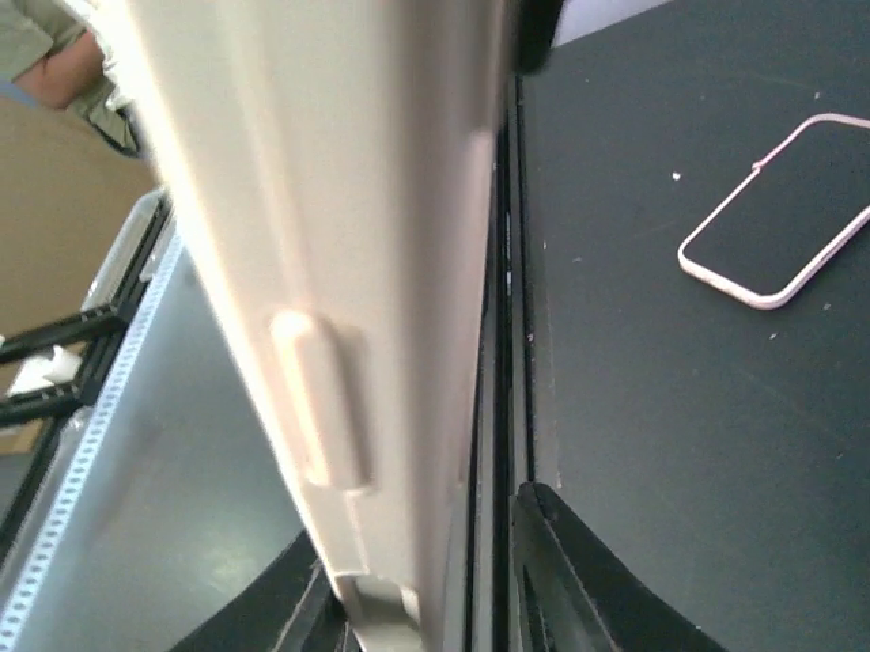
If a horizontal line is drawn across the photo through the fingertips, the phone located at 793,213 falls above it.
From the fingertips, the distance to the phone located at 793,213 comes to 14.0 inches.
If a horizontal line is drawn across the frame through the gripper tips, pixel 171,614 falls below it.
